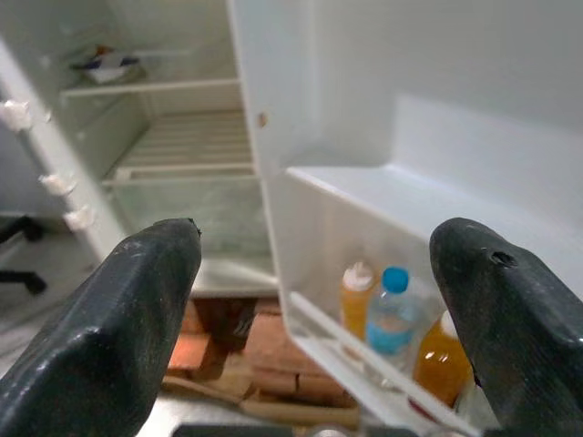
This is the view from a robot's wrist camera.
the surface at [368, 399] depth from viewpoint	0.511m
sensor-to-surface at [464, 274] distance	0.085m
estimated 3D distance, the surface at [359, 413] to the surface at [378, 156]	0.598m
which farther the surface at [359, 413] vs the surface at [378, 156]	the surface at [359, 413]
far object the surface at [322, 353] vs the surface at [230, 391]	the surface at [230, 391]
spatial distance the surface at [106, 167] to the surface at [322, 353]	0.528m
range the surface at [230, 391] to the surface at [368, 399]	0.412m
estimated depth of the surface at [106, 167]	0.712m
